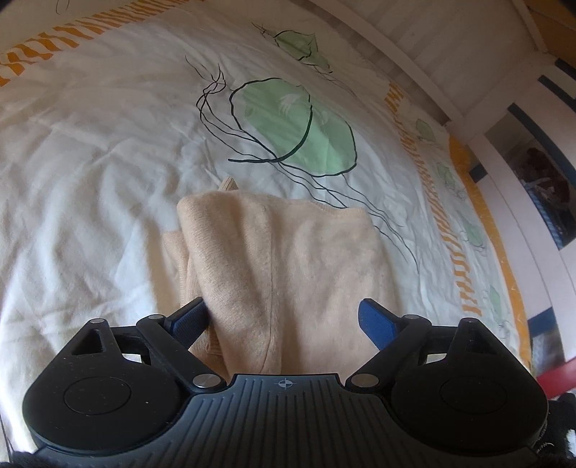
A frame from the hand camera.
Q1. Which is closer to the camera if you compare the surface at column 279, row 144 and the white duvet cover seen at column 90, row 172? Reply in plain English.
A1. Of the surface at column 279, row 144 and the white duvet cover seen at column 90, row 172, nearest the camera position is the white duvet cover seen at column 90, row 172.

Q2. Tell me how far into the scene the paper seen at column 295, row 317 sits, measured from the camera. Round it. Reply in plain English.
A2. This photo doesn't show any paper.

